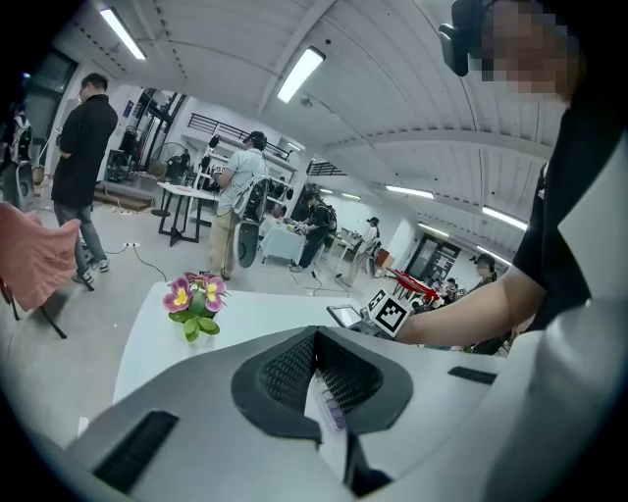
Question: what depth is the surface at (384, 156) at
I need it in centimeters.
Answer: In this image, the depth of the surface at (384, 156) is roughly 276.7 cm.

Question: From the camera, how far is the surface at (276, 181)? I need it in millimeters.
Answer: Measured from the camera, the surface at (276, 181) is 3013 mm away.

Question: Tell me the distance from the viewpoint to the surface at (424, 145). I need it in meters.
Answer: In camera coordinates, the surface at (424, 145) has a depth of 1.783 m.

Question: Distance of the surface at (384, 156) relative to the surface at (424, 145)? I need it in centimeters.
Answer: A straight line from the surface at (424, 145) to the surface at (384, 156) would be 108.5 cm long.

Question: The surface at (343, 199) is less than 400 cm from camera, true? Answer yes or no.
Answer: No

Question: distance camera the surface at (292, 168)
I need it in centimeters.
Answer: The surface at (292, 168) lies at roughly 322.5 cm from the camera.

